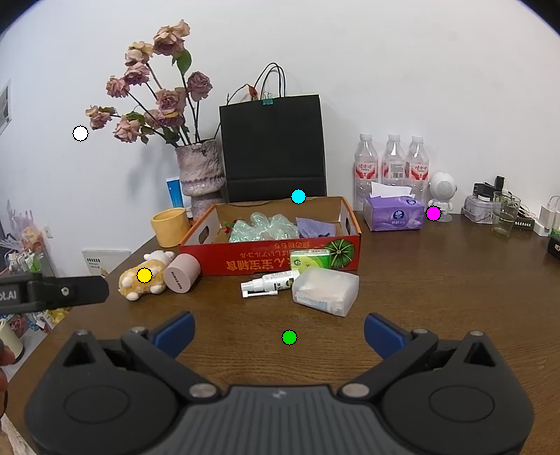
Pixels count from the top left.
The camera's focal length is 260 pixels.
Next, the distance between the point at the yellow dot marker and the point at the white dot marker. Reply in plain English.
approx 911 mm

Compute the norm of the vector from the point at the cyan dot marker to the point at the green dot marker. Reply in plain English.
Close to 392 mm.

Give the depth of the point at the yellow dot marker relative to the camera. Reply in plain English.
Its depth is about 418 mm.

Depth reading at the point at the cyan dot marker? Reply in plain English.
Looks like 632 mm.

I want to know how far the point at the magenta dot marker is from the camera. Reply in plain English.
Maybe 633 mm.

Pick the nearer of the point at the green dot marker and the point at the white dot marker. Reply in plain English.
Pretty sure it's the point at the green dot marker.

